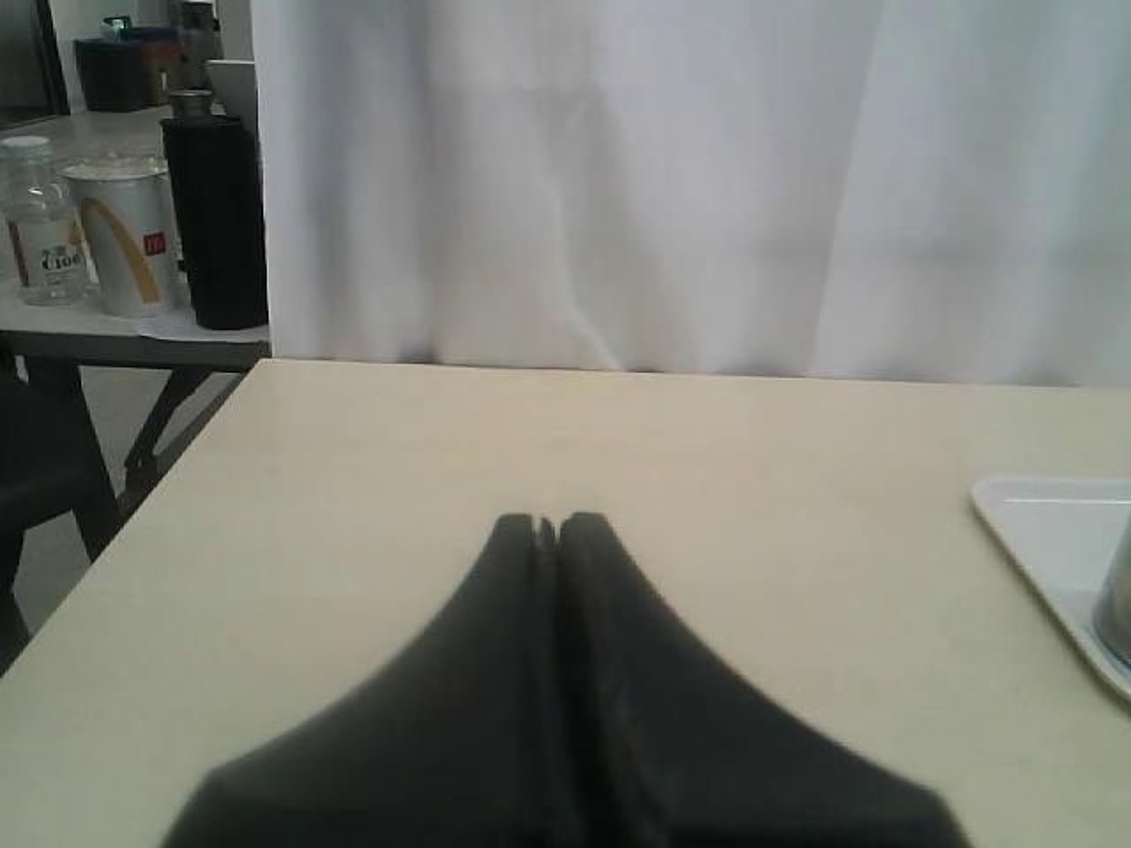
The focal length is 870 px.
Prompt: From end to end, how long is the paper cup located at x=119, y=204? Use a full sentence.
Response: The span of the paper cup located at x=119, y=204 along its longest direction is 13.2 centimeters.

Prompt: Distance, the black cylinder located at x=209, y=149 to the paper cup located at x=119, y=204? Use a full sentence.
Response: In the real scene, the black cylinder located at x=209, y=149 and the paper cup located at x=119, y=204 are separated by 10.0 centimeters, point to point.

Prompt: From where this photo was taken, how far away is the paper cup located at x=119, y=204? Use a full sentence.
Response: The camera is separated from the paper cup located at x=119, y=204 by 73.7 centimeters.

